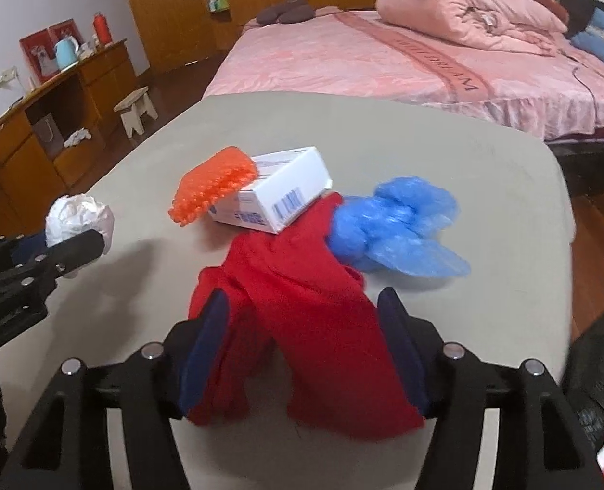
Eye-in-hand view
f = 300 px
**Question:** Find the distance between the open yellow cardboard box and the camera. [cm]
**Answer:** not in view

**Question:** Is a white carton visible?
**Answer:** yes

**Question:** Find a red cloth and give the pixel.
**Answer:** (303, 329)

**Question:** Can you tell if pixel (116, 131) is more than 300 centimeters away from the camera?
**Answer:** no

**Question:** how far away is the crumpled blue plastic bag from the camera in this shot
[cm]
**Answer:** about 15.9 centimeters

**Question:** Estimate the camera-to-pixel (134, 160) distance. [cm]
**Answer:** about 37.1 centimeters

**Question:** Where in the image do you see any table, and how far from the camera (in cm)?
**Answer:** (471, 175), 24.1 centimeters

